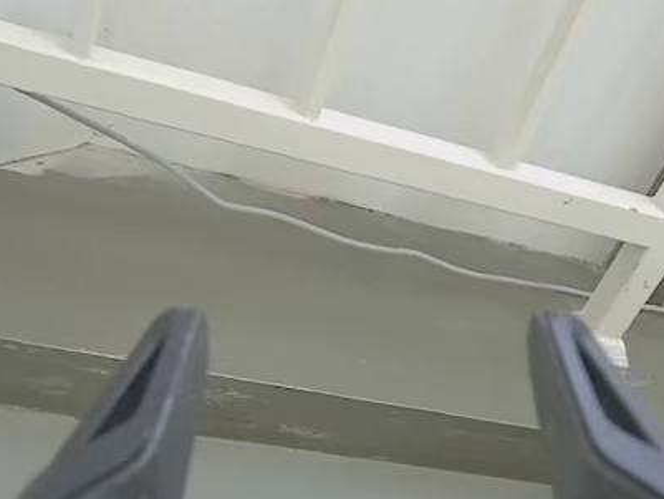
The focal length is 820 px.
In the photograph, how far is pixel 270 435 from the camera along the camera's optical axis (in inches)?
28.36

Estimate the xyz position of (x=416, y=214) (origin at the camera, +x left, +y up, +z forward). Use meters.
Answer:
(-0.105, 0.043, 1.013)

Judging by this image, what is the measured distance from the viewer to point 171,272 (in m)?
0.771

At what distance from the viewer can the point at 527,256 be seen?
3.357ft

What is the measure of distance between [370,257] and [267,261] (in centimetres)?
13.0

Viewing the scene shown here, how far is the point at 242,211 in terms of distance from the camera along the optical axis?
0.896 meters

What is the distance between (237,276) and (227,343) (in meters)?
0.105

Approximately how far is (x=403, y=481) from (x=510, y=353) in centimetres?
18.8

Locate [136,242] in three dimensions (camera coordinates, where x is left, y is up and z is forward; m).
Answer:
(0.190, 0.006, 0.789)

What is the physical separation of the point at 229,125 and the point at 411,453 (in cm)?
34.4

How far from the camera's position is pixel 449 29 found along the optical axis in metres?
0.920

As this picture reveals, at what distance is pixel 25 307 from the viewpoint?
666 mm

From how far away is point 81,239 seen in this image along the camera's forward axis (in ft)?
2.513

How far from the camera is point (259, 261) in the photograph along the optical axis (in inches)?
32.69

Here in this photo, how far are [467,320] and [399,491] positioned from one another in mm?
216

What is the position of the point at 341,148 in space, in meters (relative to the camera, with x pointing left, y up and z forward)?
(-0.008, 0.088, 0.707)

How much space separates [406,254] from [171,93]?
1.126ft

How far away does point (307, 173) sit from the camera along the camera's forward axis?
96.7 centimetres
